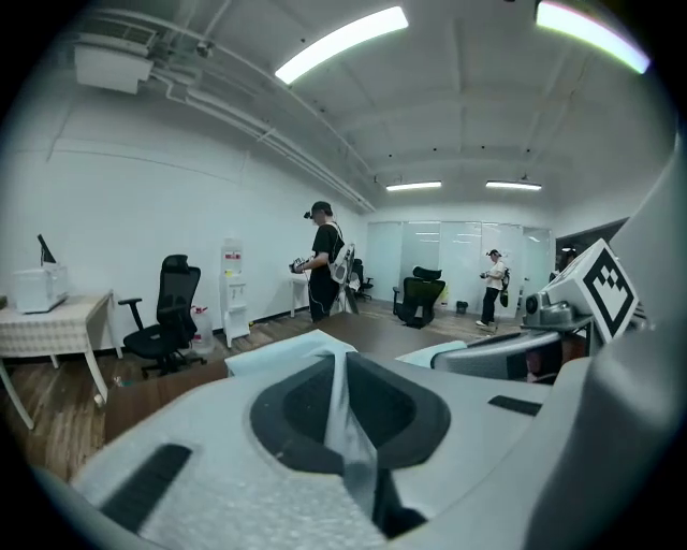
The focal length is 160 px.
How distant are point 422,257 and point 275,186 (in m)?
3.817

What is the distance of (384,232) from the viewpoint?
183.02 inches

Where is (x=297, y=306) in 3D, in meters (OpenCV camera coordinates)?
(-0.871, 0.687, 3.067)

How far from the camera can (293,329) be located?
7.747ft

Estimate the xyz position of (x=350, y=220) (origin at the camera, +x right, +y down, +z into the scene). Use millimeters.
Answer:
(225, -1441, 4464)

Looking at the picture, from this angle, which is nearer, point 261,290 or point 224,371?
point 224,371

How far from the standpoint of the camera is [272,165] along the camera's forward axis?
2.300m

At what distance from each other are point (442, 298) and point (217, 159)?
17.235 feet

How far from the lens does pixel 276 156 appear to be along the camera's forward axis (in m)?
2.326

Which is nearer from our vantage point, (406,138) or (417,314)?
(417,314)

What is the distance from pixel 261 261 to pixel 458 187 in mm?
4981

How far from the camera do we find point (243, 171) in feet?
6.289

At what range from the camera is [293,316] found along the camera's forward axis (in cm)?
285.5

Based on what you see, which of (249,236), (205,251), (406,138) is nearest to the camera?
(205,251)

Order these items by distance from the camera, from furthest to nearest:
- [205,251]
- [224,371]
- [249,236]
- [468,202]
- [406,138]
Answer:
[468,202], [406,138], [249,236], [205,251], [224,371]

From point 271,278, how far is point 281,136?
2124 millimetres

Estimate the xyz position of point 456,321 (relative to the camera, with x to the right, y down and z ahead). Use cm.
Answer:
(243.4, 107.1, 296.2)

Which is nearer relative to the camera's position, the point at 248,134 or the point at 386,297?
the point at 248,134

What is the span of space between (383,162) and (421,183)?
45.81 inches

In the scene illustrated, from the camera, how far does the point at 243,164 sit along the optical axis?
189.2 centimetres

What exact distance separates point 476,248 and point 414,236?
163.0 centimetres

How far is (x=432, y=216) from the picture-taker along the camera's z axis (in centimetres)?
393.5

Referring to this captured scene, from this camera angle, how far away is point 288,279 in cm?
286.9
